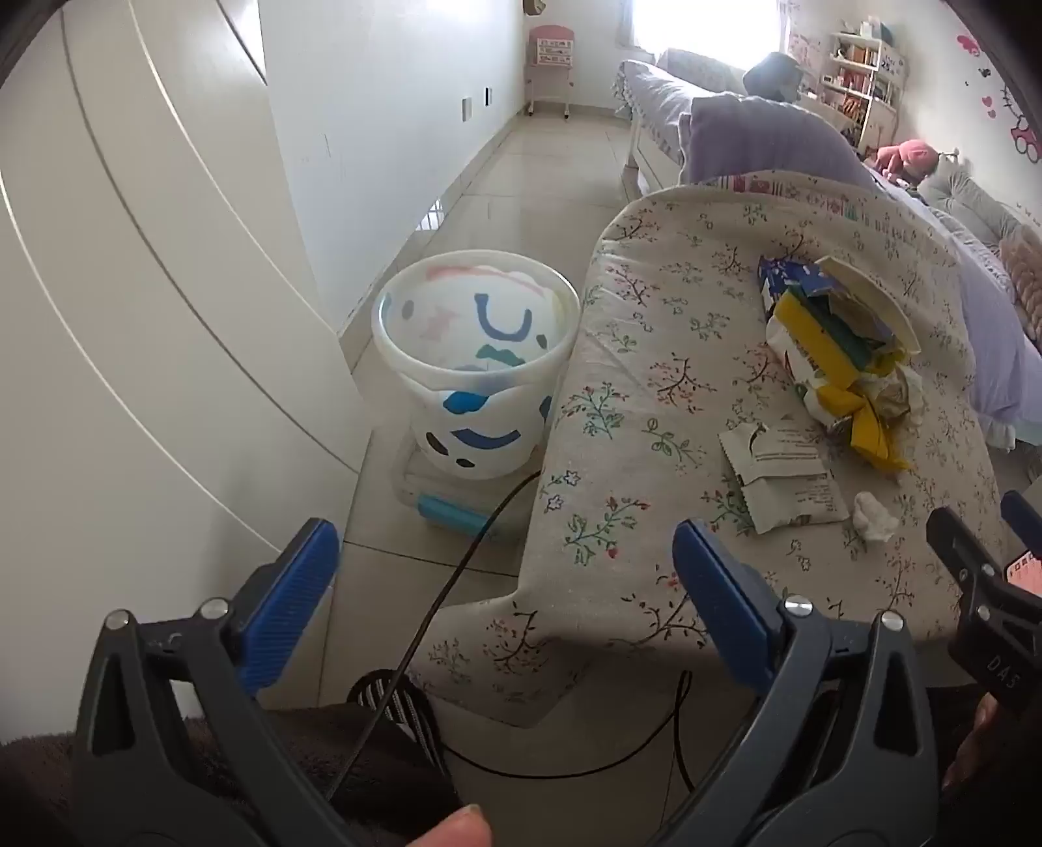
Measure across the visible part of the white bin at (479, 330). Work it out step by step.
Actual size ≈ 23.1 cm
Edge pixels: (429, 458), (498, 251)
Size in the image = √((498 − 429)² + (458 − 251)²) = 218 px
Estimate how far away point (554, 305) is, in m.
0.39
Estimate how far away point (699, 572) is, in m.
0.09
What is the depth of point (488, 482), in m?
0.44
